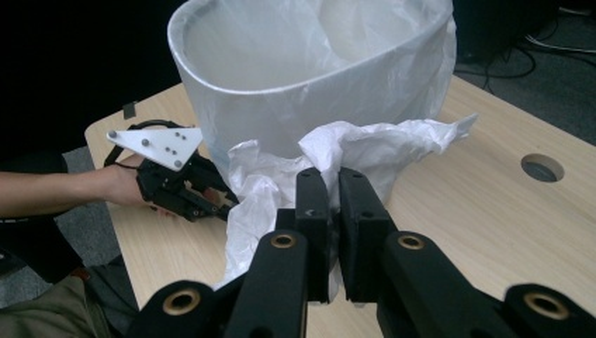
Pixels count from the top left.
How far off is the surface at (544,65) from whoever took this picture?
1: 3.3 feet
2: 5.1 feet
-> 2
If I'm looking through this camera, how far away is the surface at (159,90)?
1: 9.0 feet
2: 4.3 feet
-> 2
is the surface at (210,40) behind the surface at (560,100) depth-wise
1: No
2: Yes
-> 1
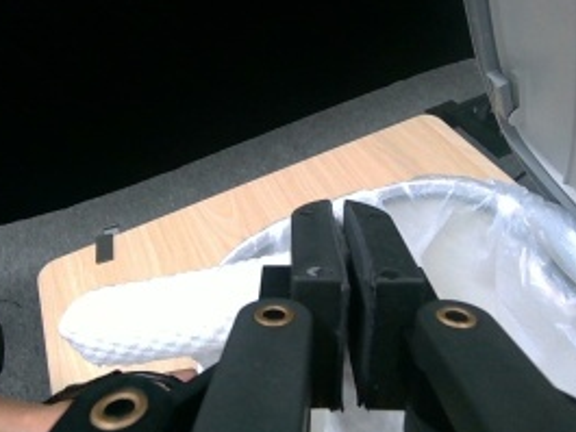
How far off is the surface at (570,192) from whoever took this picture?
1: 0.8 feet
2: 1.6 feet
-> 1
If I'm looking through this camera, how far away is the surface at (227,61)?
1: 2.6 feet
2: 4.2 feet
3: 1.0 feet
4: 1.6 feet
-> 2
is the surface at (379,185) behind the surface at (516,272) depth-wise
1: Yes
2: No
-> 1
